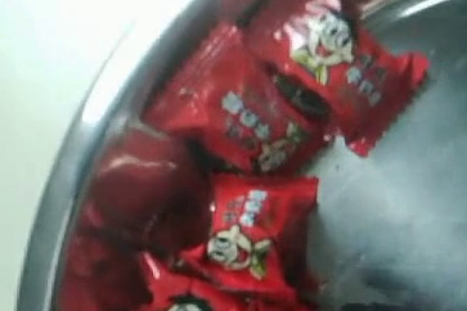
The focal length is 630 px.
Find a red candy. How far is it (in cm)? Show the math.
Pixel: (223, 99)
Edge pixels: (182, 66), (297, 168)
Apparent span = sqrt((297 - 182)^2 + (168 - 66)^2) = 154 px
Real span: about 3.6 cm
Depth = focal length * real span / apparent span = 630 * 3.6 / 154 = 14.7 cm
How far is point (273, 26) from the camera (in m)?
0.139
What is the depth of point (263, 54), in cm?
14.2
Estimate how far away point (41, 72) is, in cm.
17.9
